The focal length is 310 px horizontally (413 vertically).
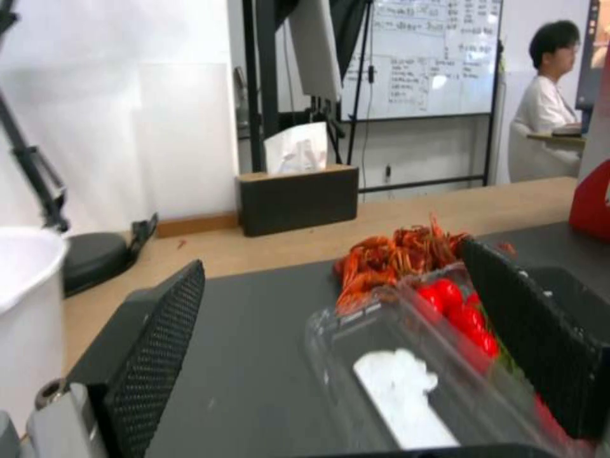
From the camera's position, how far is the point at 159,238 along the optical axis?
1.902 feet

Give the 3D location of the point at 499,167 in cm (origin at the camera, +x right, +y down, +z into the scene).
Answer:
(186.8, -45.4, 291.0)

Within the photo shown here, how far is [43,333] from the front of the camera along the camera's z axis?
9.43 inches

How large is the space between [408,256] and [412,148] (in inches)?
108.20

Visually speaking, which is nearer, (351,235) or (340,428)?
(340,428)

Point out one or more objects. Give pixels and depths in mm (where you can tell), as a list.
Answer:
- dark tissue box (295, 198): 568 mm
- clear plastic box (394, 375)

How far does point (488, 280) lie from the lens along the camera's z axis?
0.102 metres

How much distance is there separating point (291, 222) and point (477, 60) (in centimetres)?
279.8

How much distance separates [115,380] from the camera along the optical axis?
0.230 feet

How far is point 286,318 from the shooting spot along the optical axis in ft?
1.127

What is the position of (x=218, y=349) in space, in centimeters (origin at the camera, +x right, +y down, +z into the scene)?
(-8.3, 8.8, 30.6)

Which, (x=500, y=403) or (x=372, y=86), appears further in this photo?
(x=372, y=86)

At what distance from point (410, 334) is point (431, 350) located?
0.077 ft

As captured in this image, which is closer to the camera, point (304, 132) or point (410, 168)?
point (304, 132)

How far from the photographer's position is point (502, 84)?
274.1 centimetres

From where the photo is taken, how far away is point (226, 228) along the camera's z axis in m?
0.607

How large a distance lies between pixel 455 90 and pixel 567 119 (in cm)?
97.1

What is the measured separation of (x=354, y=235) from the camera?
0.553 meters
